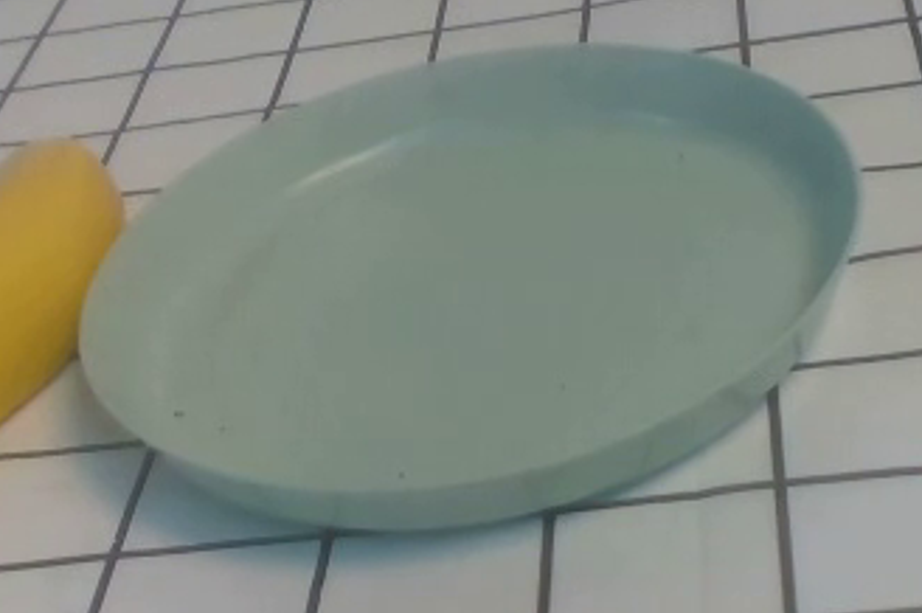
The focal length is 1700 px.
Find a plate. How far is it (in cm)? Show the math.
Location: (470, 288)
Edge pixels: (89, 373), (855, 207)
Span in pixels = sqrt((855 - 89)^2 + (373 - 207)^2) = 784 px
Actual span: about 18.8 cm
Distance from the camera = focal length * actual span / span in pixels = 1700 * 18.8 / 784 = 40.8 cm
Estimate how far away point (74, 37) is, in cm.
61.5
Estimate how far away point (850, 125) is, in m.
0.474
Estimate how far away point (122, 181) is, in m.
0.526
